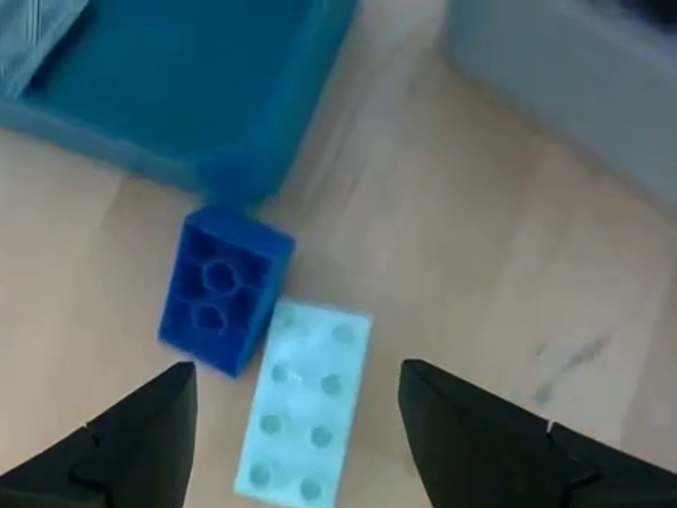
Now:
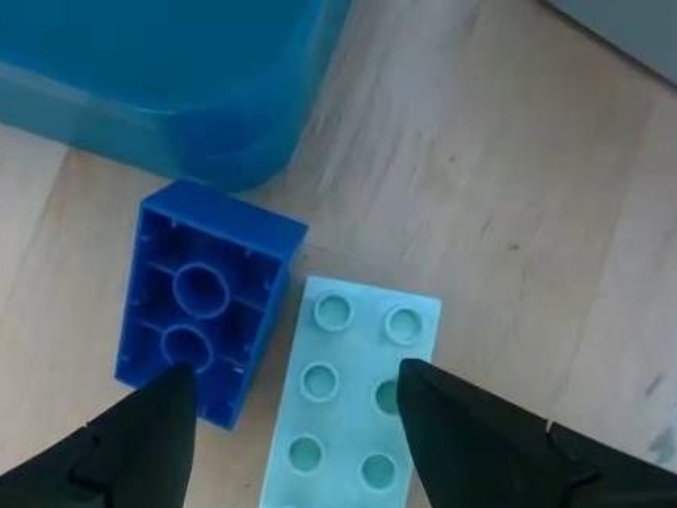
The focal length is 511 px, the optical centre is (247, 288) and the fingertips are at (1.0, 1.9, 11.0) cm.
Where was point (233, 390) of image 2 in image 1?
[238, 350]
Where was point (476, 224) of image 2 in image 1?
[413, 234]
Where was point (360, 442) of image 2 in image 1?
[310, 417]
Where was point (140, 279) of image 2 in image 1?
[180, 269]
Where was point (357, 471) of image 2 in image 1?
[307, 437]
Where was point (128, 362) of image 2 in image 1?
[167, 327]
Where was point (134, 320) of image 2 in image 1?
[174, 296]
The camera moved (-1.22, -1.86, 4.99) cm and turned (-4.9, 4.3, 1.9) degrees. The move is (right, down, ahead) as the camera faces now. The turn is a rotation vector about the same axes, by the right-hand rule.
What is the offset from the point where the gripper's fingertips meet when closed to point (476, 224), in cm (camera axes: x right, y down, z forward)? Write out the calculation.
Match in image 1: (413, 234)
Lens distortion: small
Without the rotation = (413, 234) rotated by (4.9, -4.3, -1.9) degrees = (371, 186)
Disparity in x = 371 - 476 = -105 px
Pixels from centre = 371 - 247 = 124 px
Depth = (focal length * move right - pixels from centre * move ahead) / disparity = (511 * (-1.22) - 124 * 4.99) / (-105) = (-623.42 - 618.76) / (-105) = -1242.18 / (-105) = 11.8 cm
Right of the camera = (x - centre x) * depth / focal length = (476 - 247) * 11.8 / 511 = 5.3 cm
Down from the camera = (y - centre y) * depth / focal length = (224 - 288) * 11.8 / 511 = -1.5 cm
Offset = (right, down, depth) - fingertips = (5.3, -1.5, 11.8) - (1.0, 1.9, 11.0) = (4.3, -3.4, 0.8) cm
If I closed now, would that point be between the fingertips? no
